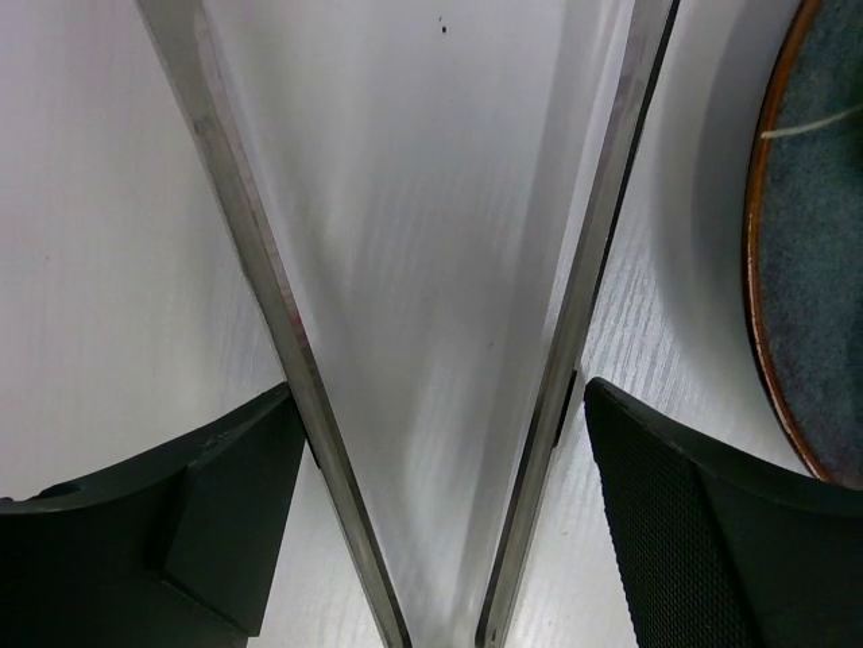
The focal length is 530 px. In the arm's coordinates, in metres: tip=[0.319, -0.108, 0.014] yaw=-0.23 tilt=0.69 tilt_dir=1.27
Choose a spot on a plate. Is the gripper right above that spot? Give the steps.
Plate: pixel (776, 270)
Going straight down, the gripper lands at: (441, 390)
Offset right in the image ≈ 0.078 m
Offset up in the image ≈ 0.035 m
Image right, in the arm's axes = (cos(yaw), sin(yaw)) = (cos(-0.23), sin(-0.23)) = (0.974, -0.228)
Image up, in the arm's axes = (-sin(yaw), cos(yaw)) = (0.228, 0.974)
Move = offset right × image right + offset up × image up = 0.078 × (0.974, -0.228) + 0.035 × (0.228, 0.974) = (0.084, 0.016) m
Target = tip + move = (0.319, -0.108) + (0.084, 0.016) = (0.403, -0.092) m
Length of the move = √(0.084² + 0.016²) = 0.086 m
Lined up (within 0.02 m)? 0.086 ≥ 0.02, so no
